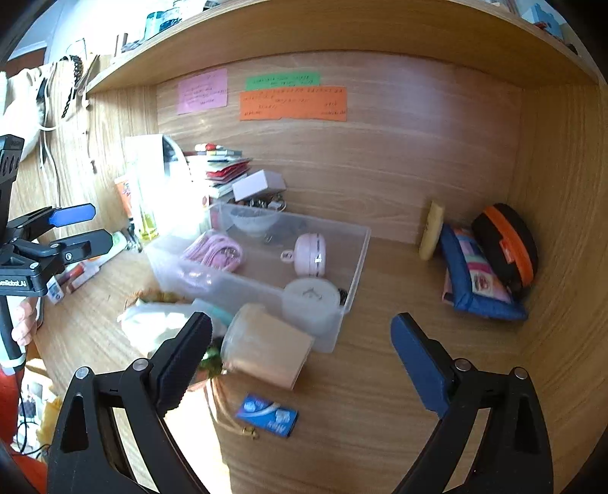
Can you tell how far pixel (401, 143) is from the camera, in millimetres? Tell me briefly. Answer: Seen from the camera, pixel (401, 143) lies at a depth of 338 mm.
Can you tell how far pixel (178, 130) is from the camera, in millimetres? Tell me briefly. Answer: Seen from the camera, pixel (178, 130) lies at a depth of 457 mm.
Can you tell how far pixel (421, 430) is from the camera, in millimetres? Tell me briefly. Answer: Seen from the camera, pixel (421, 430) lies at a depth of 146 mm.
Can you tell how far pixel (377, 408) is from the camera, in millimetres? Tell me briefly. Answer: Seen from the camera, pixel (377, 408) lies at a depth of 173 mm.
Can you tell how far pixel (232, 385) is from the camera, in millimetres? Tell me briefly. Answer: Seen from the camera, pixel (232, 385) lies at a depth of 195 mm.
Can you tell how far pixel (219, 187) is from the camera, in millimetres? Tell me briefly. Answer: Seen from the camera, pixel (219, 187) lies at a depth of 389 mm.
